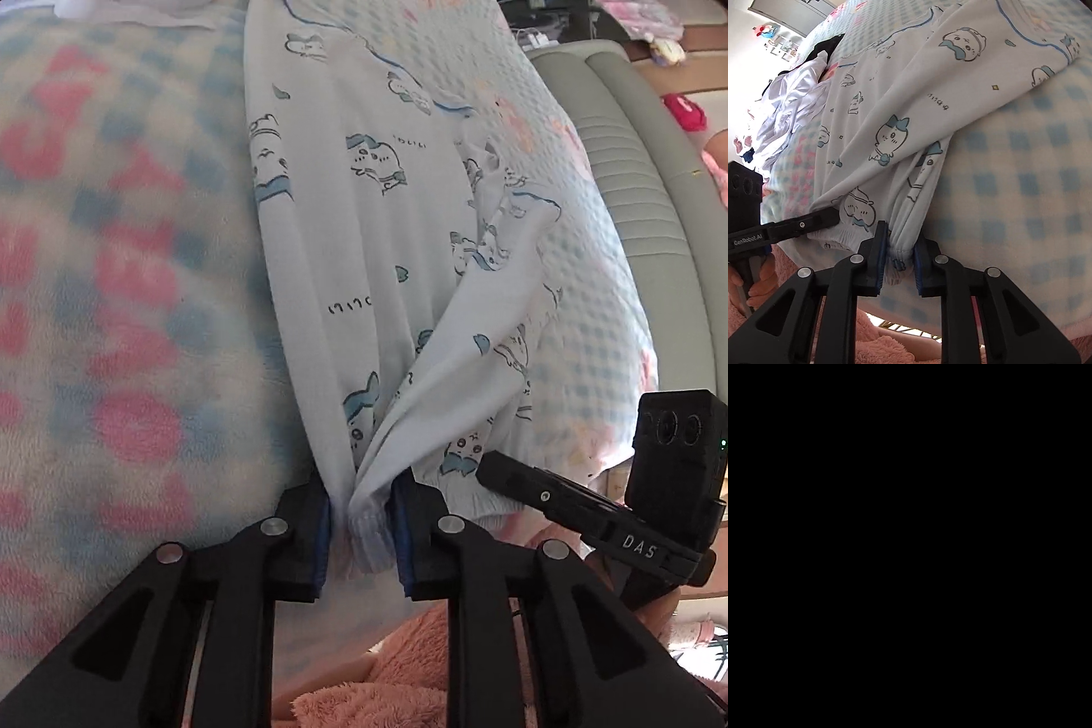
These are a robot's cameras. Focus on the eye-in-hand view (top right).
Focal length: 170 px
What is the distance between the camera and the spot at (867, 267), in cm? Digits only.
7.3
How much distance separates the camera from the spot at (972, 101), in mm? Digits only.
104
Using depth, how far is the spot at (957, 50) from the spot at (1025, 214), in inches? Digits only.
4.8
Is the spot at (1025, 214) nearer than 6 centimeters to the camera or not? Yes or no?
No.
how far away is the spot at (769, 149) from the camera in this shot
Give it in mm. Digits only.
305
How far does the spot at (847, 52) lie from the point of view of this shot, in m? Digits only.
0.315
